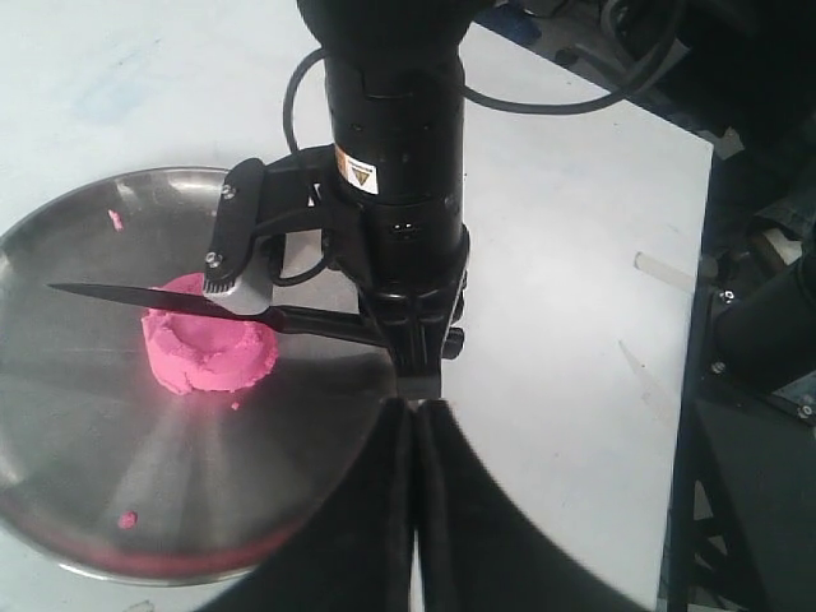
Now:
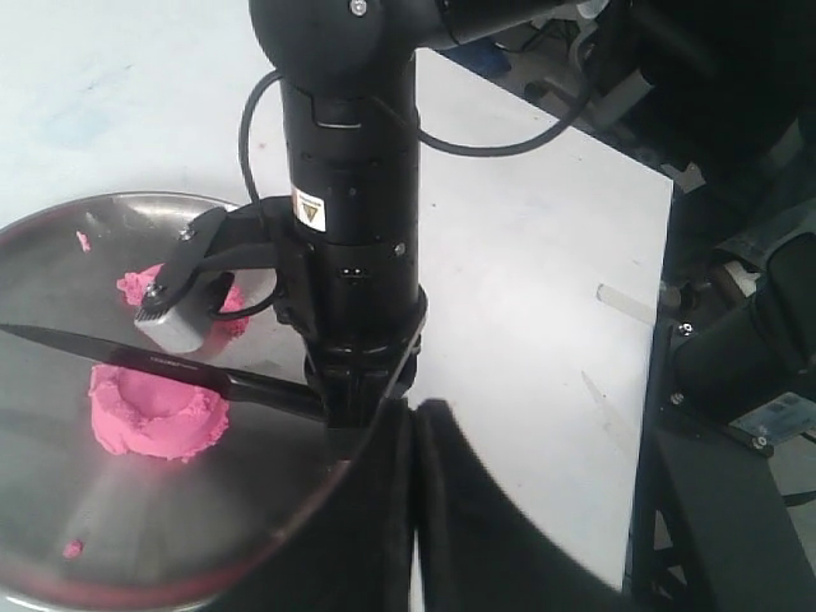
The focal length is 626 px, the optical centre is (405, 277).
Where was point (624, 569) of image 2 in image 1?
[663, 543]
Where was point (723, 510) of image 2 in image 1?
[766, 480]
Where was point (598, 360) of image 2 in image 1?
[636, 329]
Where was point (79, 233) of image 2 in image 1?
[111, 212]
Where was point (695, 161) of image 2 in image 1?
[733, 126]
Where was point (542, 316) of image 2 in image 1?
[578, 286]
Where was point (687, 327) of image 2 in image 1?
[729, 294]
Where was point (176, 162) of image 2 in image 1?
[207, 137]
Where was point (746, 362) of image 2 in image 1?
[792, 330]
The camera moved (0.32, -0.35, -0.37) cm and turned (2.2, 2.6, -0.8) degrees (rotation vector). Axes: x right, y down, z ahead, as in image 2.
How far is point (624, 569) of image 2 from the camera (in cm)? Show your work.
Same point in image 1: (663, 543)
Lens distortion: small
Without the rotation = (663, 543) rotated by (-2.2, -2.6, 0.8) degrees = (631, 570)
Shift in x = 631 - 624 = 7 px, too small to triangulate
Estimated depth ≈ 40.4 cm
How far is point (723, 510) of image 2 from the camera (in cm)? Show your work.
Same point in image 1: (766, 480)
Lens distortion: small
Without the rotation = (766, 480) rotated by (-2.2, -2.6, 0.8) degrees = (731, 506)
Shift in x = 731 - 723 = 8 px, too small to triangulate
Estimated depth ≈ 43.7 cm
